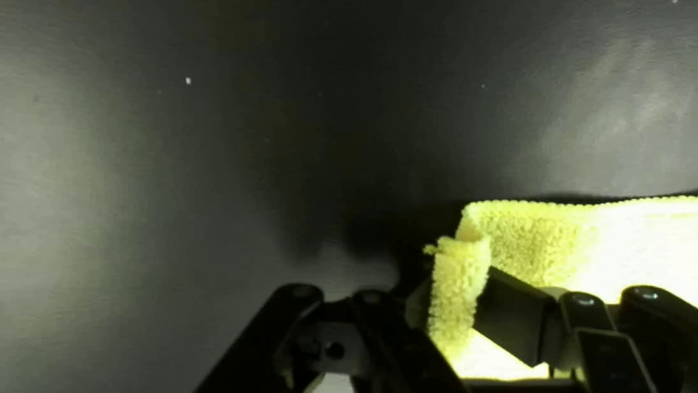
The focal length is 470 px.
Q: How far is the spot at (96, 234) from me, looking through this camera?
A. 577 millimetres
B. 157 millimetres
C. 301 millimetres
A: B
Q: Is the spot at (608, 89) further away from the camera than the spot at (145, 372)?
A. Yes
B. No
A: B
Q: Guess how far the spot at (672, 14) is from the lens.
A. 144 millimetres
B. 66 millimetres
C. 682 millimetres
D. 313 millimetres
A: A
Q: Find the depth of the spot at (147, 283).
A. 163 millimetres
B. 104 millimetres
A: A
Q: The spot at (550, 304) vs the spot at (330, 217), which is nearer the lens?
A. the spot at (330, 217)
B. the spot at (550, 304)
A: B
